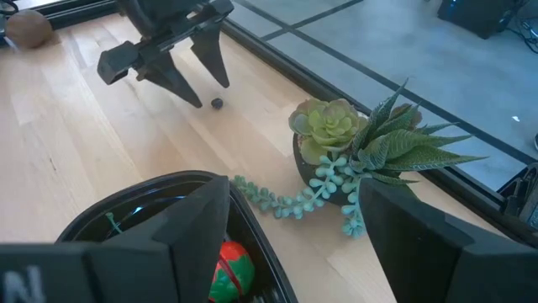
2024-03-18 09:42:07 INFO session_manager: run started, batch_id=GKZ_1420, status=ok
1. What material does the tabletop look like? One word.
Wood
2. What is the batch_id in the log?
GKZ_1420
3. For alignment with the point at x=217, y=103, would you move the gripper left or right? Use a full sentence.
Relative to the end effector, the point at x=217, y=103 falls on the left.
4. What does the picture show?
It shows a wooden table with succulents, a black container with a red and green object inside, and dark robotic grippers.
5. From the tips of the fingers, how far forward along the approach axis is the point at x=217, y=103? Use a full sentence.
To be level with the point at x=217, y=103, the gripper must still advance 269 millimetres.
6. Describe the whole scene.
A potted arrangement of succulents sits on a light wooden surface, with a trailing blue-green strand beside it. In front is a black container holding a red and green object, and a dark robotic gripper is near a small dark object at the top. Dark gripper fingers frame the bottom of the view.
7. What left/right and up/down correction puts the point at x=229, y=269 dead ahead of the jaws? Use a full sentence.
In the wrist camera view, aligning the jaws with the point at x=229, y=269 takes a move of 39 millimetres to the left and 94 millimetres down.
